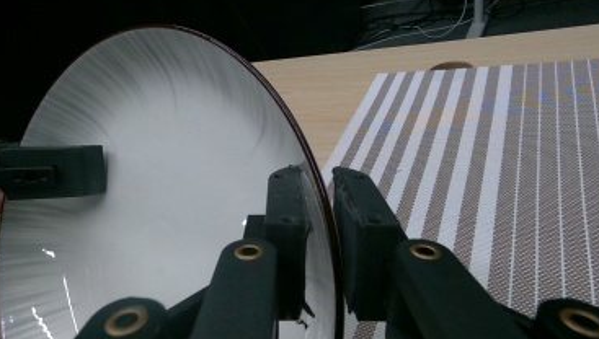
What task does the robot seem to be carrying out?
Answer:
Gripping and handling a plate
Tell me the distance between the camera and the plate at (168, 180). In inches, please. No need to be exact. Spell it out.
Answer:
six inches
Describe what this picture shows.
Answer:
A dark gripper holds a white plate with a dark rim by its edge, tilted up beside a striped placemat on a wooden table.
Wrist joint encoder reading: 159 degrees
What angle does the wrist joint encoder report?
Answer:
159 degrees
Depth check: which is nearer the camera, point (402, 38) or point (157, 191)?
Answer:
point (157, 191)
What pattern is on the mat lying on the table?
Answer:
It has white stripes of different widths running across a greyish-brown woven-looking background.
